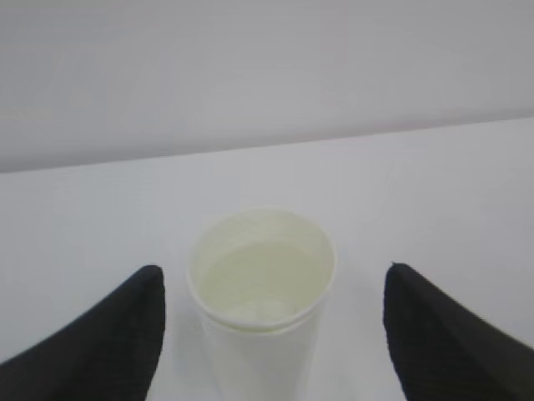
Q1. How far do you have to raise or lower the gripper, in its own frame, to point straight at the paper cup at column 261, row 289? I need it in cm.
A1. Move the gripper 6.8 centimeters down.

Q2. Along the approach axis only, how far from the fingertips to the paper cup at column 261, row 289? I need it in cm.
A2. Something like 9.9 centimeters.

